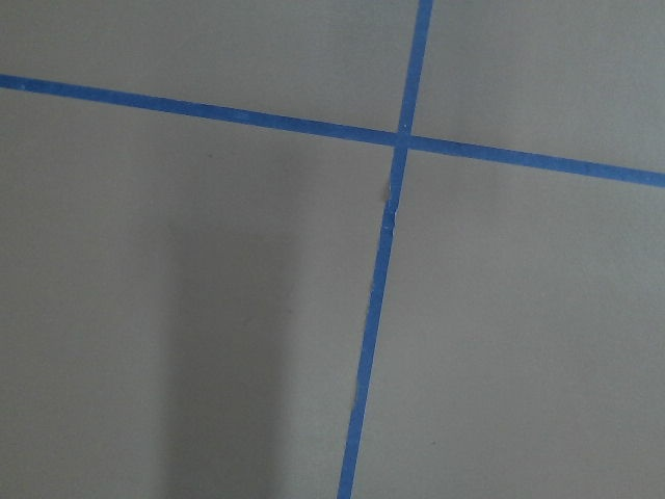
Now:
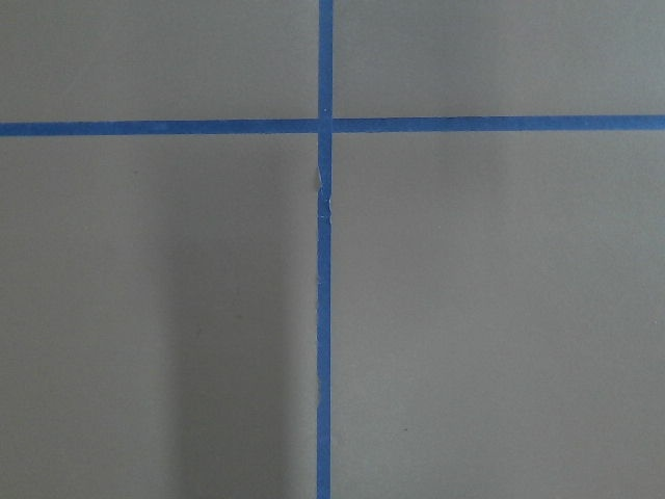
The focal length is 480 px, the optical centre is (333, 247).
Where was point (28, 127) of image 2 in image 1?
[113, 95]
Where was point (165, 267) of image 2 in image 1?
[226, 252]
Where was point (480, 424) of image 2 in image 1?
[504, 448]
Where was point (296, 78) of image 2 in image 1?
[382, 92]
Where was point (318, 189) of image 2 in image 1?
[386, 201]
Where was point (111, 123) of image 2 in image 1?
[196, 105]
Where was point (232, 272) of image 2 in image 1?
[290, 267]
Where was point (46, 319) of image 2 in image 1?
[99, 285]
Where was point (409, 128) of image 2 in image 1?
[482, 156]
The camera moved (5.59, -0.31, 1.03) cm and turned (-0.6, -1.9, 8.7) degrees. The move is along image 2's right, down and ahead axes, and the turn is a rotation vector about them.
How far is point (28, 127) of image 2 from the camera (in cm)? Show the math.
Same point in image 1: (113, 95)
Lens distortion: small
With the camera's turn undone = (113, 95) rotated by (0.6, 1.9, -8.7) degrees = (111, 125)
Parallax in x = 111 - 28 = 83 px
Pixels from centre = 111 - 333 = -222 px
Depth = (focal length * move right - pixels from centre * move ahead) / parallax = (480 * 5.59 - (-222) * 1.03) / 83 = (2683.2 - (-228.66)) / 83 = 2911.86 / 83 = 35.1 cm
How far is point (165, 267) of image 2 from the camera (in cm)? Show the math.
Same point in image 1: (226, 252)
Lens distortion: small
With the camera's turn undone = (226, 252) rotated by (0.6, 1.9, -8.7) degrees = (244, 262)
Parallax in x = 244 - 165 = 79 px
Pixels from centre = 244 - 333 = -89 px
Depth = (focal length * move right - pixels from centre * move ahead) / parallax = (480 * 5.59 - (-89) * 1.03) / 79 = (2683.2 - (-91.67)) / 79 = 2774.87 / 79 = 35.1 cm
